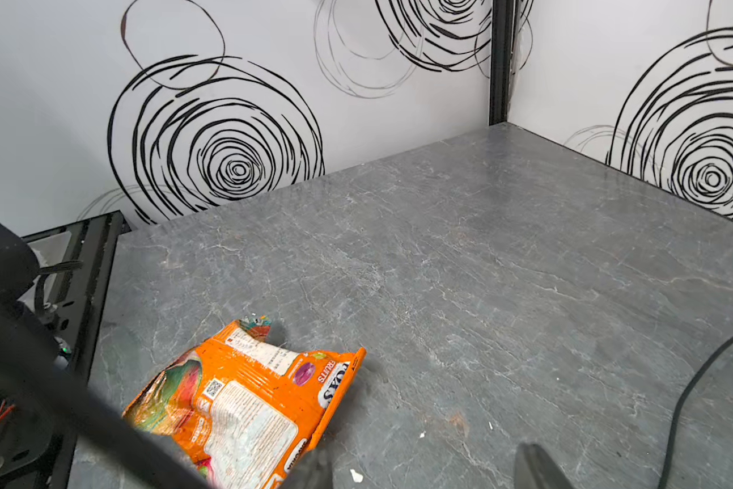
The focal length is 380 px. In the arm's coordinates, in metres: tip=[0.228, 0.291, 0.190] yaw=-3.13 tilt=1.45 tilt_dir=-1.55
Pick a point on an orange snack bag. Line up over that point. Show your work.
Orange snack bag: at (242, 400)
Where the gripper would land: below the image
Error right in the image ≈ -0.131 m
Error up in the image ≈ 0.117 m
Image right, in the arm's axes = (cos(yaw), sin(yaw)) = (cos(-3.13), sin(-3.13)) = (-1.000, -0.012)
Image up, in the arm's axes = (-sin(yaw), cos(yaw)) = (0.012, -1.000)
Move = error right × image right + error up × image up = -0.131 × (-1.000, -0.012) + 0.117 × (0.012, -1.000) = (0.132, -0.115) m
Goal = tip + move = (0.228, 0.291) + (0.132, -0.115) = (0.360, 0.176) m
Length of the move = √(0.132² + (-0.115)²) = 0.175 m
Lined up before moving (within 0.02 m)? 0.175 ≥ 0.02, so no
